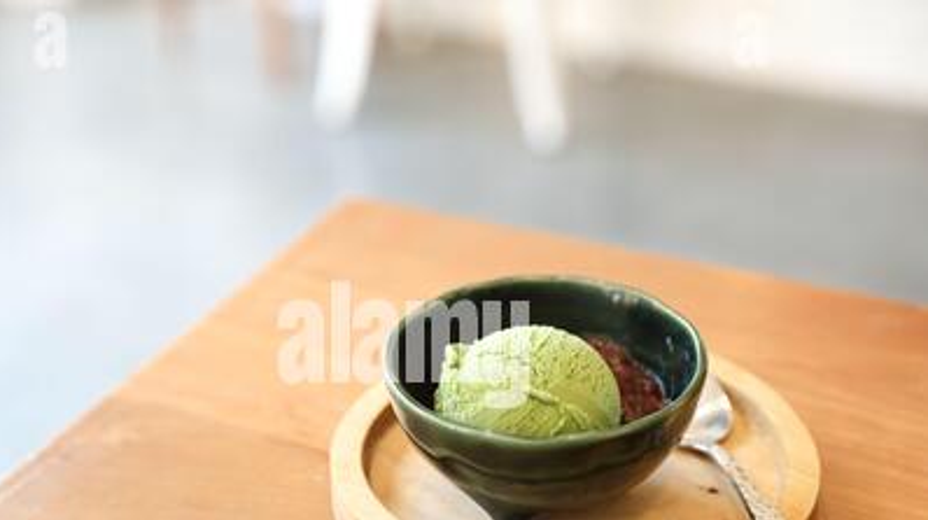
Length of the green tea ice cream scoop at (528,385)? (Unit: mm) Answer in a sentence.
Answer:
The estimate for the length of the green tea ice cream scoop at (528,385) is 64 millimetres.
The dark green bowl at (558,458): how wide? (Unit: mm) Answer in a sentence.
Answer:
The width across the dark green bowl at (558,458) works out to 111 millimetres.
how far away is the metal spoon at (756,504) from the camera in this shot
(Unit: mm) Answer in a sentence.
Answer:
In this image, the depth of the metal spoon at (756,504) is roughly 727 millimetres.
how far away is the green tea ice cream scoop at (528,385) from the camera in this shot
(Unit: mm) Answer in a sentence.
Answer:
From where the picture was taken, the green tea ice cream scoop at (528,385) is about 710 millimetres away.
